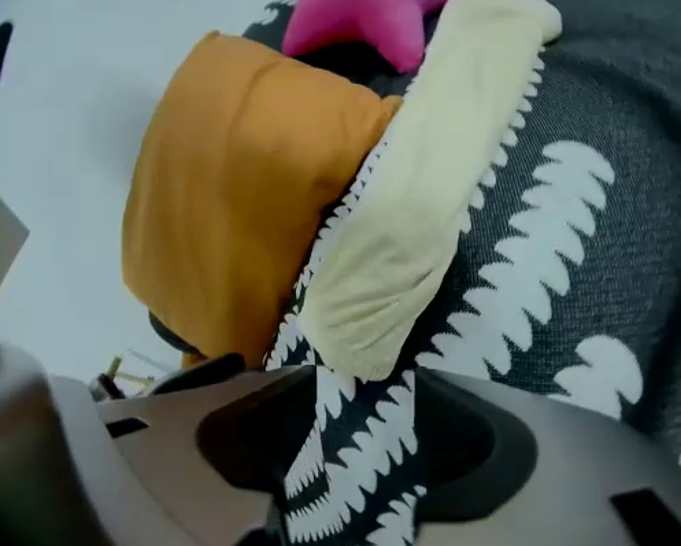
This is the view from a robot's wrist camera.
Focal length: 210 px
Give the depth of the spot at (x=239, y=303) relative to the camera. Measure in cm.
Around 28.7 centimetres.
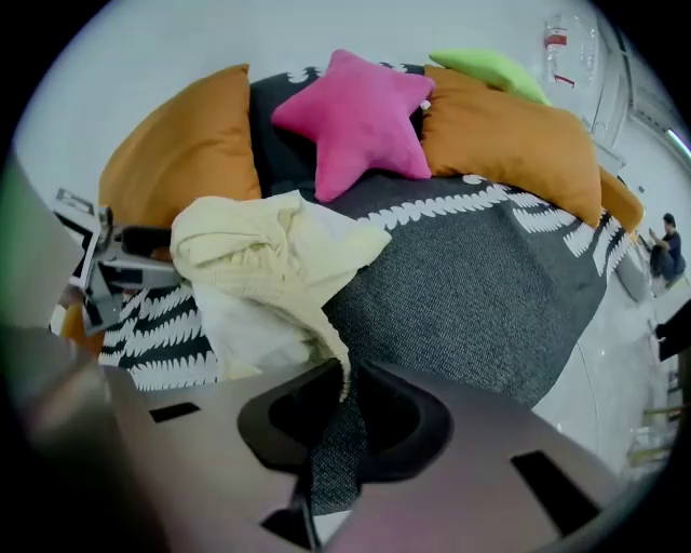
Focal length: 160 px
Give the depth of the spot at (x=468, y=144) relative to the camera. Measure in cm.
Around 23.9 centimetres.
